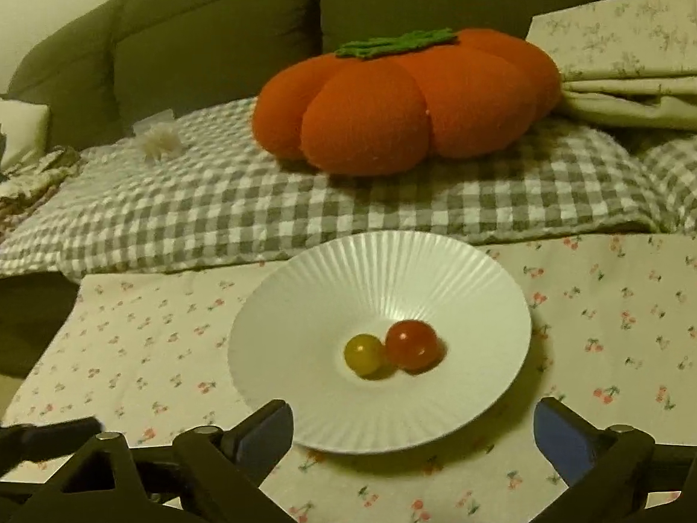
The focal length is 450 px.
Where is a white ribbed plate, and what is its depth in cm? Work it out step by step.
Location: (305, 405)
Endpoints: (228, 364), (530, 321)
Apparent size = sqrt((530 - 228)^2 + (364 - 321)^2) = 305 px
True size: about 20.6 cm
Distance from the camera = focal length * true size / apparent size = 450 * 20.6 / 305 = 30.4 cm
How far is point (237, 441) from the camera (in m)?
0.093
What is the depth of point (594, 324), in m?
0.326
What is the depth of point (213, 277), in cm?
44.4
